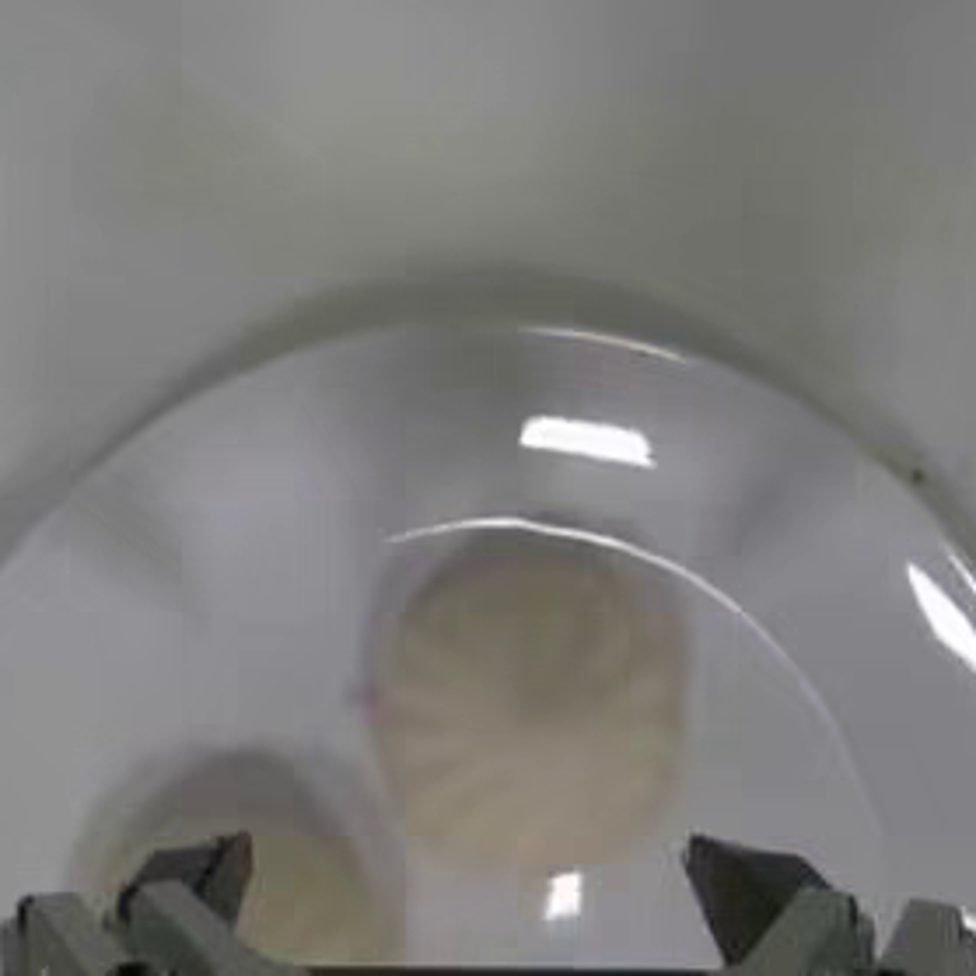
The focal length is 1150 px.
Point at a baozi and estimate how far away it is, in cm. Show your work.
Position in the image: (519, 690)
Edges: (514, 867), (541, 529)
Size in the image = √((541 - 514)² + (867 - 529)²) = 339 px
True size ≈ 9.1 cm
Depth = focal length × true size / size in the image = 1150 × 9.1 / 339 = 30.9 cm
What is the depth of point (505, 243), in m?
0.32
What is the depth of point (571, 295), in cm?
31.6
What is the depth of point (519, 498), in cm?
30.4
